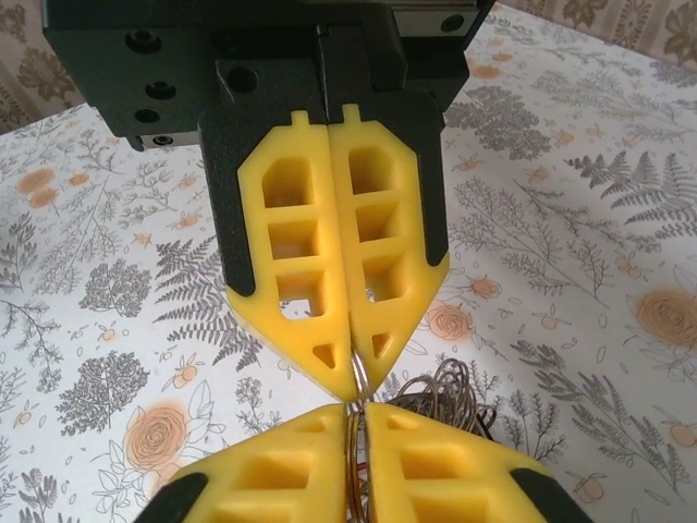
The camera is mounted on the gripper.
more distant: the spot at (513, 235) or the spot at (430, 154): spot at (513, 235)
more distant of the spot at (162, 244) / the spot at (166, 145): spot at (162, 244)
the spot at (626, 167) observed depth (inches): 14
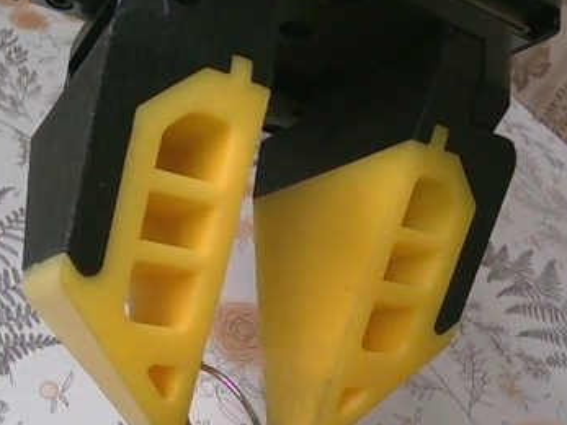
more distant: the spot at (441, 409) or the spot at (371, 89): spot at (441, 409)
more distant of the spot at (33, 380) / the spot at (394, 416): spot at (394, 416)
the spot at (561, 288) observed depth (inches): 18
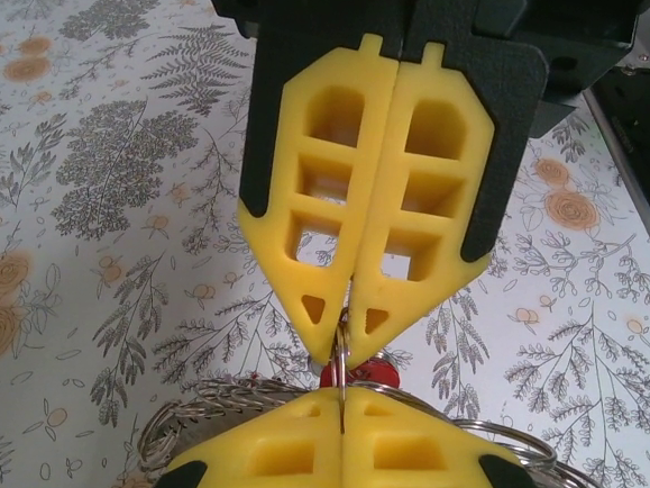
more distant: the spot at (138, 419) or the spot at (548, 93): spot at (138, 419)
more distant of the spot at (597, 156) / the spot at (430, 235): spot at (597, 156)
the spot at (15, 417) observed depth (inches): 9
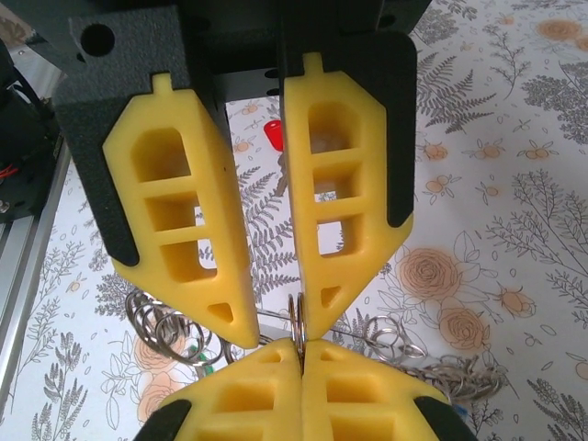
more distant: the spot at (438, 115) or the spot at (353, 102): spot at (438, 115)
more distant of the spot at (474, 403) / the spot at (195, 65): spot at (474, 403)
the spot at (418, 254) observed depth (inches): 10
